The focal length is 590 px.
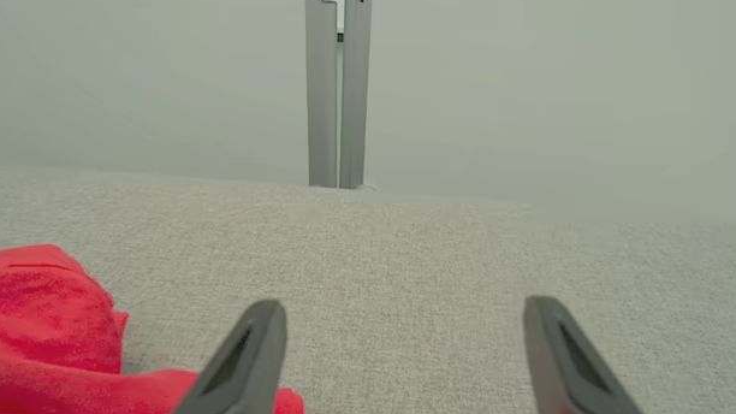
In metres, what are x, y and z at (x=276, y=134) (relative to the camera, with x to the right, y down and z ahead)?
(-0.118, -0.093, 0.782)

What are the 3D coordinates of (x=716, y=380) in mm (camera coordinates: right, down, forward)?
(178, 88, 289)

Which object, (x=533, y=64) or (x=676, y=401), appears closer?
(x=676, y=401)

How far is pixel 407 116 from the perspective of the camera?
2.511 feet

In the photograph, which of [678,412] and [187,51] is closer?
[678,412]

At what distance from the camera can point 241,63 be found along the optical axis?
74.8cm

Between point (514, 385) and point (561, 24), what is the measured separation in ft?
1.778

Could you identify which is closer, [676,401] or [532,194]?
[676,401]

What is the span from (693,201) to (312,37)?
53.4 centimetres

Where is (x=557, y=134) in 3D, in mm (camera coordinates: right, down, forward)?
(240, -92, 755)

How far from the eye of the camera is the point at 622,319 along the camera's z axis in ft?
1.088

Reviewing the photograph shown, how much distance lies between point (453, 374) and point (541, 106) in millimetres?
537

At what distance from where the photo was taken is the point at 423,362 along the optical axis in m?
0.284

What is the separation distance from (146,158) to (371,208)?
472 millimetres

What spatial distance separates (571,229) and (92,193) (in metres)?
0.360

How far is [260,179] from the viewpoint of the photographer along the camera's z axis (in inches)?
31.89

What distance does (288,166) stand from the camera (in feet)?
2.625

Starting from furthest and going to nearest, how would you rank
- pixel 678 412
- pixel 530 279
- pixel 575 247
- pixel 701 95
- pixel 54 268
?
pixel 701 95 → pixel 575 247 → pixel 530 279 → pixel 678 412 → pixel 54 268

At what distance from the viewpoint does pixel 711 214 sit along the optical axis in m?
0.778

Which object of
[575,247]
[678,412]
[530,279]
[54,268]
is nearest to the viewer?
[54,268]

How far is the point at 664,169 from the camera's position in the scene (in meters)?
0.760

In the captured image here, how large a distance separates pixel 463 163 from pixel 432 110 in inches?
3.22

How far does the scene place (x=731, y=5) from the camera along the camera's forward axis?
67.3cm
